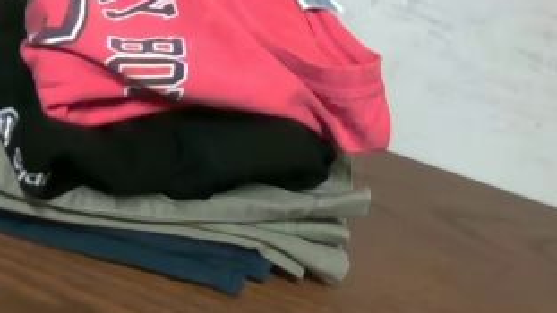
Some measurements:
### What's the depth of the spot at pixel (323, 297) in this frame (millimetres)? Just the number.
382

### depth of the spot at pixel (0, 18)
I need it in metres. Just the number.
0.363

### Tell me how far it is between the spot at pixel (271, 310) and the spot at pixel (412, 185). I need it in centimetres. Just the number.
26.6

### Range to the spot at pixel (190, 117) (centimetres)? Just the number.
34.6

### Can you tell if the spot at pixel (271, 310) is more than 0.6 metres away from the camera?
No

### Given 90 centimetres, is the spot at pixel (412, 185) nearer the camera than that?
Yes

